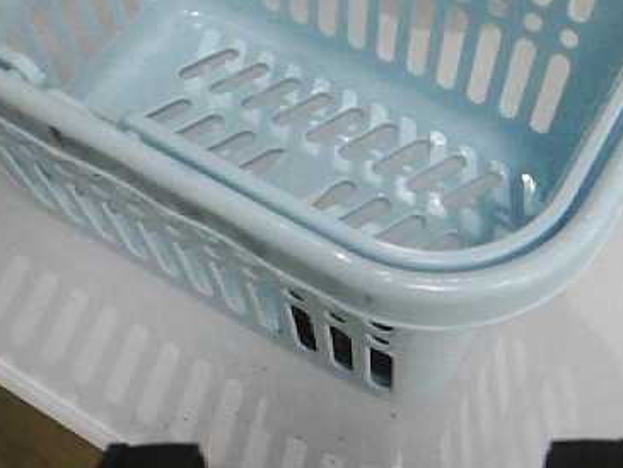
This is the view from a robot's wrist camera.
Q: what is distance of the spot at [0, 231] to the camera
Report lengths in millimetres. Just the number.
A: 460
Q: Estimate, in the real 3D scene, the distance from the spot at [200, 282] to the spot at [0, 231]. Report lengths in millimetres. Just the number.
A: 126
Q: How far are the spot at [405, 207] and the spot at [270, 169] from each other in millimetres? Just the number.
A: 78
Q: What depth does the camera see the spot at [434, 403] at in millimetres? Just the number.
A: 401
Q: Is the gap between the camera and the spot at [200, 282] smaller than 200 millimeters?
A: No
